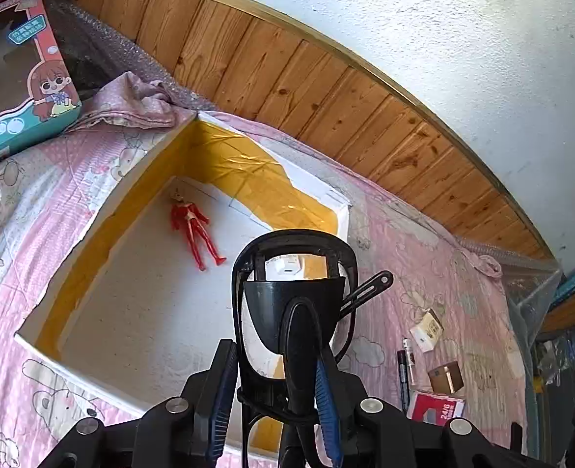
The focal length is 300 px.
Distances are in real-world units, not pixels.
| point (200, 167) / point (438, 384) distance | 52.2cm |
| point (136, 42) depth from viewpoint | 42.3cm |
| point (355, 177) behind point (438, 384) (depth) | 20.4cm |
